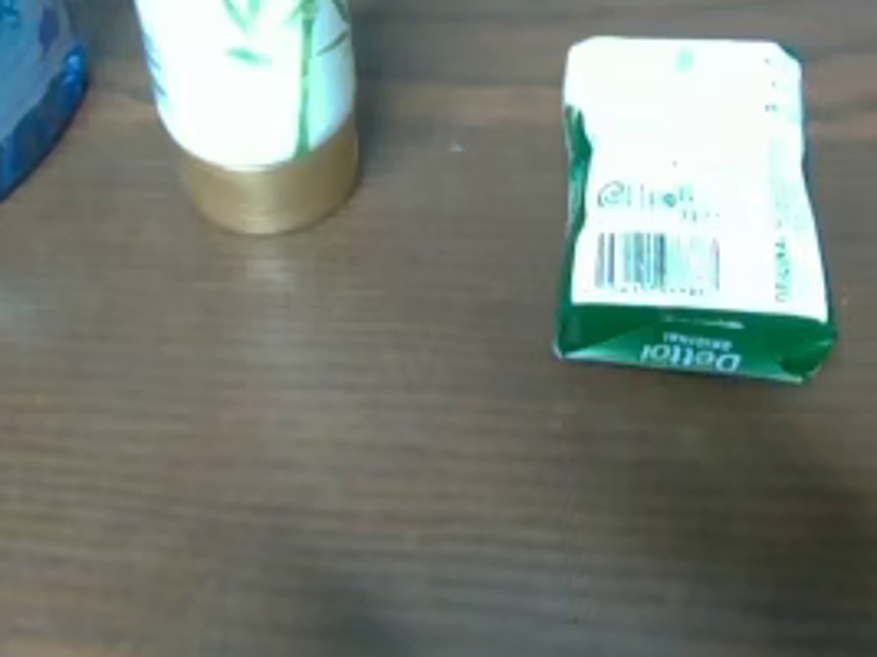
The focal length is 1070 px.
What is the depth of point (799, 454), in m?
0.23
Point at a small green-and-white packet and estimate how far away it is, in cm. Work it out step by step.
Pixel: (697, 211)
Endpoints: (569, 206), (812, 212)
Span in the image = √((812 - 569)² + (212 - 206)²) = 243 px
True span ≈ 5.2 cm
Distance = focal length × true span / span in the image = 1070 × 5.2 / 243 = 22.9 cm
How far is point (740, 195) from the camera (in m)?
0.23
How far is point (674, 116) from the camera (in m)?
0.25
